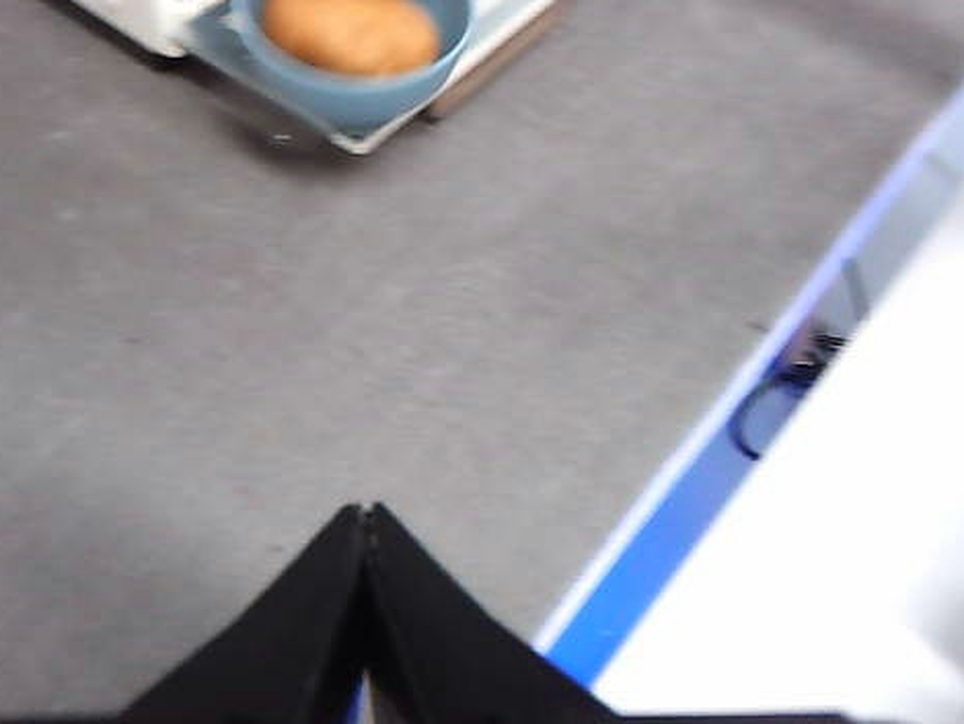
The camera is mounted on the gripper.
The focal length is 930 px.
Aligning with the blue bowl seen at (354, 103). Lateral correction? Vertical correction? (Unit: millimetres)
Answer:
left 6 mm and up 18 mm
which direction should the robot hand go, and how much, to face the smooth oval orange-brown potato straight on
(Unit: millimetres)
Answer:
left 14 mm and up 59 mm
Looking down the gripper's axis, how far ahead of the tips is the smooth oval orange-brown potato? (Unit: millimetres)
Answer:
~442 mm
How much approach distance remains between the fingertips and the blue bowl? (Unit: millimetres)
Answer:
~415 mm
